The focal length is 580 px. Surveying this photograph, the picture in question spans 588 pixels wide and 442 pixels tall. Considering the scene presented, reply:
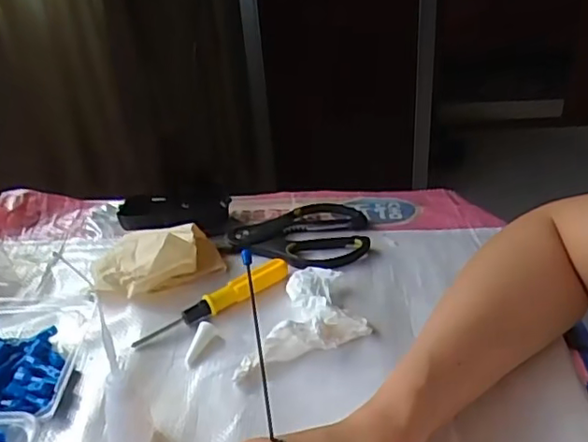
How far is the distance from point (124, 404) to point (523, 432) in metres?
0.247

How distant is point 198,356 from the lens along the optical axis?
17.45 inches

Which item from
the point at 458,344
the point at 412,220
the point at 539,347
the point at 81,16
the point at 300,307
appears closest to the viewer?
the point at 458,344

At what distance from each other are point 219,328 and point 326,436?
19.1 cm

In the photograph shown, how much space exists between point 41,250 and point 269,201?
9.42 inches

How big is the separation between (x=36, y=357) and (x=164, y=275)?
0.116 meters

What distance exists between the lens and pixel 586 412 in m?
0.373

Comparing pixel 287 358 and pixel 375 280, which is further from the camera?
pixel 375 280

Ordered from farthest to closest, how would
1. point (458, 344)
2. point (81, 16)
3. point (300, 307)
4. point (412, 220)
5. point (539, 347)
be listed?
point (81, 16) > point (412, 220) > point (300, 307) > point (539, 347) > point (458, 344)

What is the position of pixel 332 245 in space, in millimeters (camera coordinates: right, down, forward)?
(36, 23, 545)

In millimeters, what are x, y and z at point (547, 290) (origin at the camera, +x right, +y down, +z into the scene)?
(179, 49, 410)

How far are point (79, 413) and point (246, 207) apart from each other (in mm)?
282

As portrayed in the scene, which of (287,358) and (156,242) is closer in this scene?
(287,358)

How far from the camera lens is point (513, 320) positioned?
393mm

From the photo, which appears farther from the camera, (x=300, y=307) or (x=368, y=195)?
(x=368, y=195)

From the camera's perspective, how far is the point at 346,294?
490mm

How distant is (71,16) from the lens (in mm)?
1370

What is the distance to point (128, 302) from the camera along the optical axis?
1.625 ft

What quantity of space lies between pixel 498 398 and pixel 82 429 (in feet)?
0.917

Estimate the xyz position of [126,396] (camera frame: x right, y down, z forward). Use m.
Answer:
(-0.101, 0.106, 0.350)

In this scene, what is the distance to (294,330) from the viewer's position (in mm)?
428

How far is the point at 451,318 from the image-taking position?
1.220 feet

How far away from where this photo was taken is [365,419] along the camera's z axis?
304 millimetres
